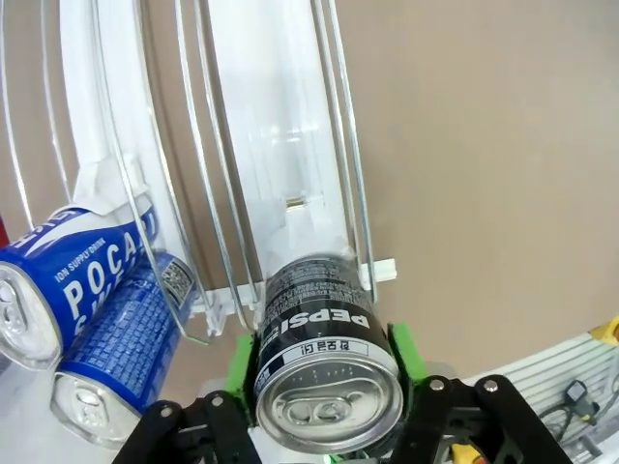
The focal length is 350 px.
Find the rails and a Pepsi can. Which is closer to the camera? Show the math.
Rails: at (345, 145), depth ≈ 22.9 cm
Pepsi can: at (324, 328), depth ≈ 11.5 cm
Depths: 11.5 < 22.9
Closer: Pepsi can
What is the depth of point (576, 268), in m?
0.278
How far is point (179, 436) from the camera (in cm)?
8.7
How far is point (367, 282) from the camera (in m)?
0.262
